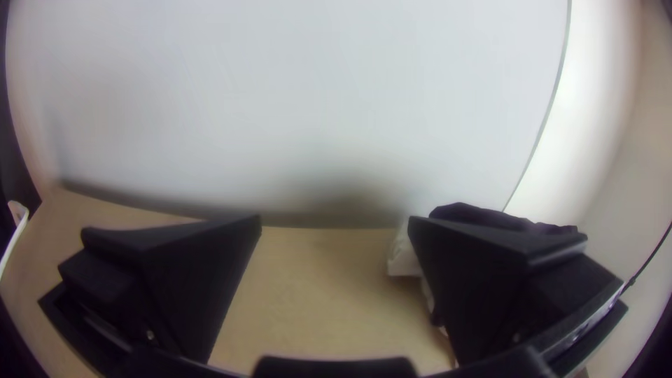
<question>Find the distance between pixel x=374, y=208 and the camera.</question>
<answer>604 millimeters.</answer>
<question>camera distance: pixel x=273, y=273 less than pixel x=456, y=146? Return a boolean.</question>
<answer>True</answer>
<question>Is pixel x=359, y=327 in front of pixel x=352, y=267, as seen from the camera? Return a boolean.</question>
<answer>True</answer>
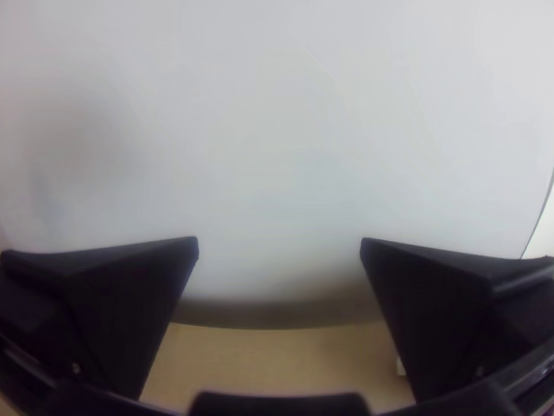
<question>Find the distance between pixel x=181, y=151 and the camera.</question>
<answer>406 millimeters.</answer>
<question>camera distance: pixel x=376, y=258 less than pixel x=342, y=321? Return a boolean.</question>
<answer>True</answer>
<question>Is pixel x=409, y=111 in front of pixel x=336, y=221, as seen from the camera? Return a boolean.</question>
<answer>True</answer>
